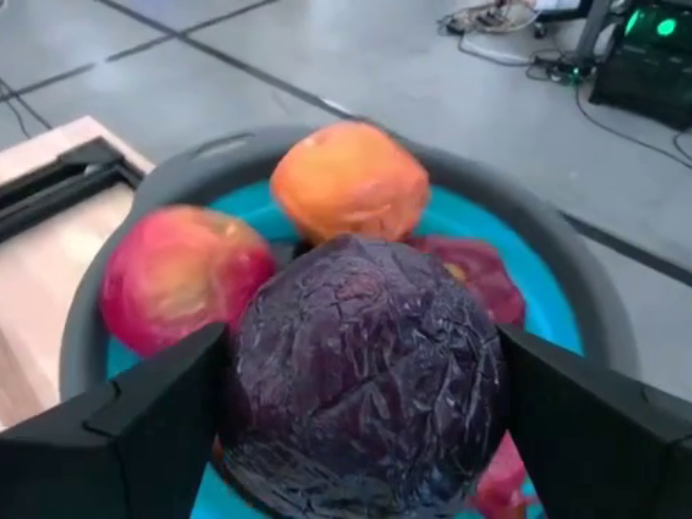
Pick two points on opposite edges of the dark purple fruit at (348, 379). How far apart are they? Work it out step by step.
Actual span ≈ 5.4 cm
Endpoints: (227, 369), (506, 392)
Span in pixels = sqrt((506 - 227)^2 + (392 - 369)^2) = 280 px
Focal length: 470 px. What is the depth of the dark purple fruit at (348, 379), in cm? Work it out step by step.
Depth = focal length * actual span / span in pixels = 470 * 5.4 / 280 = 9.1 cm
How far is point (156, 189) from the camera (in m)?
0.220
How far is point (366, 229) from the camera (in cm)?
17.5
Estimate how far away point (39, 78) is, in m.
2.583
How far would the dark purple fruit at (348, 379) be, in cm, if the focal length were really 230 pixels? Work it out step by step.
Depth = focal length * actual span / span in pixels = 230 * 5.4 / 280 = 4.4 cm
